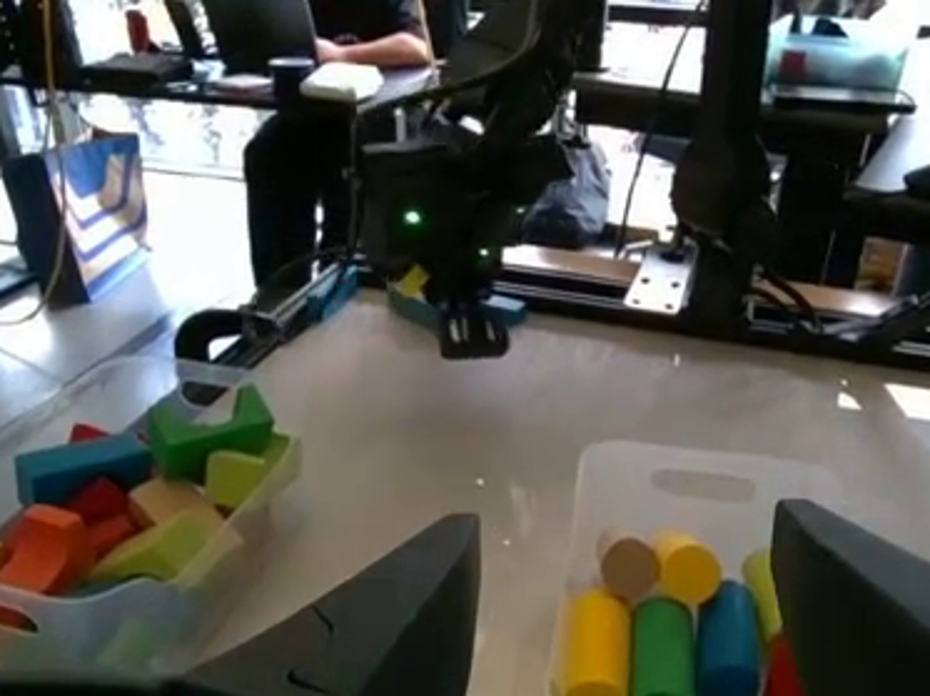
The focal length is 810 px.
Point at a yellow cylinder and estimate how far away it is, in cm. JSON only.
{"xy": [597, 664], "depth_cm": 37.0}
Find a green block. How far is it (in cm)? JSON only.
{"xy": [185, 442], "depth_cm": 42.7}
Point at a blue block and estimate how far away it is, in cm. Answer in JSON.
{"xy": [63, 467], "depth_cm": 41.6}
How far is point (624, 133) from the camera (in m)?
1.09
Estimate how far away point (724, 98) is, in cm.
62.6
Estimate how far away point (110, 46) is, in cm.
232.8
